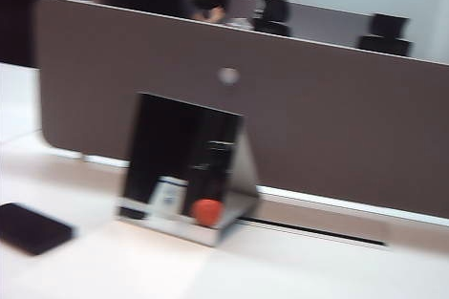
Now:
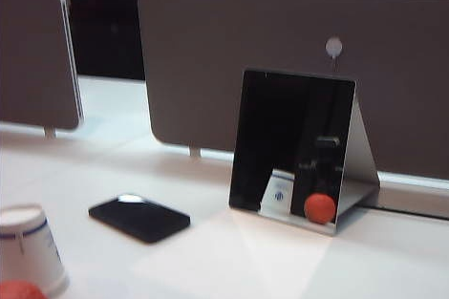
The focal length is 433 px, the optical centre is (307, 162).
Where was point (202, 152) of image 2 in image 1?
[91, 157]
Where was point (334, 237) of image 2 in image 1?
[214, 248]
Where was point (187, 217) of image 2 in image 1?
[73, 228]
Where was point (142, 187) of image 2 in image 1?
[27, 194]
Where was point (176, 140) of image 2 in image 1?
[67, 147]
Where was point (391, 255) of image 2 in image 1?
[261, 265]
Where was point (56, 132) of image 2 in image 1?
out of view
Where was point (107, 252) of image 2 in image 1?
out of view
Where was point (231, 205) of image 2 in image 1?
[118, 215]
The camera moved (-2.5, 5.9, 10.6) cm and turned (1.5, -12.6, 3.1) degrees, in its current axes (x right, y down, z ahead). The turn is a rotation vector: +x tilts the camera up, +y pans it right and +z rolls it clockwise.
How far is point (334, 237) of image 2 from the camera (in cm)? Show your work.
Same point in image 1: (214, 248)
Lens distortion: small
Corrected for the turn = (214, 248) rotated by (-1.5, 12.6, -3.1) degrees = (315, 260)
Shift in y = 260 − 237 = 23 px
Pixels from centre = 260 − 162 = 98 px
Depth = (focal length × move down − pixels from centre × move ahead) ÷ shift = (433 × 5.9 − 98 × 10.6) ÷ 23 = (2554.7 − 1038.8) ÷ 23 = 1515.9 ÷ 23 = 65.9 cm
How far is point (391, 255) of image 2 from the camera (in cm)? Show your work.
Same point in image 1: (261, 265)
Lens distortion: small
Corrected for the turn = (261, 265) rotated by (-1.5, 12.6, -3.1) degrees = (363, 277)
Shift in x = 363 − 391 = -28 px
Pixels from centre = 363 − 307 = 56 px
Depth = (focal length × move right − pixels from centre × move ahead) ÷ shift = (433 × (-2.5) − 56 × 10.6) ÷ (-28) = (-1082.5 − 593.6) ÷ (-28) = -1676.1 ÷ (-28) = 59.9 cm
